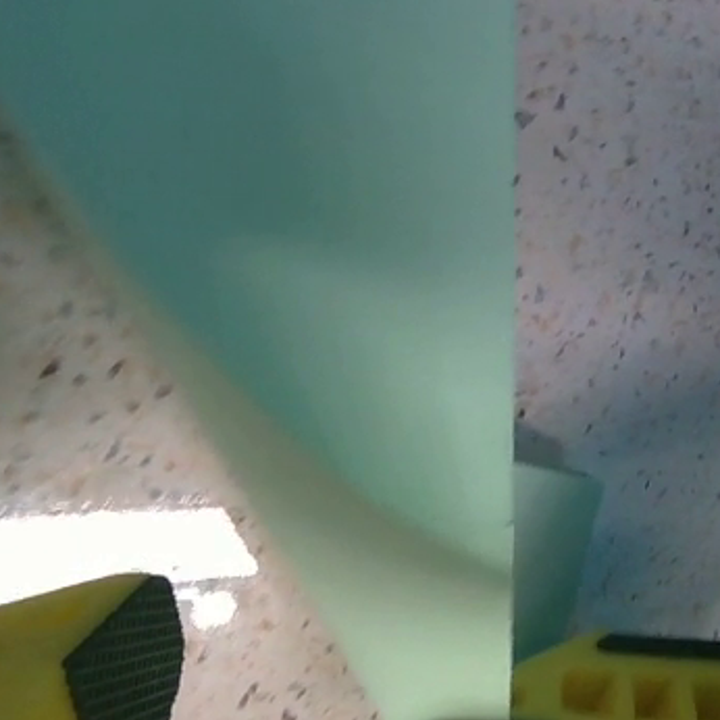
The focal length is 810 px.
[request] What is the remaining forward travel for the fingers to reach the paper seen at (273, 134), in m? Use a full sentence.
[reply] Along where the gripper points, the separation between its tips and the paper seen at (273, 134) is 0.054 m.
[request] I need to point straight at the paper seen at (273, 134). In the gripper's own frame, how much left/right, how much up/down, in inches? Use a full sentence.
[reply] In the gripper's own frame, pointing the fingers straight at the paper seen at (273, 134) calls for a shift of 1.1 in left and 1.7 in up.
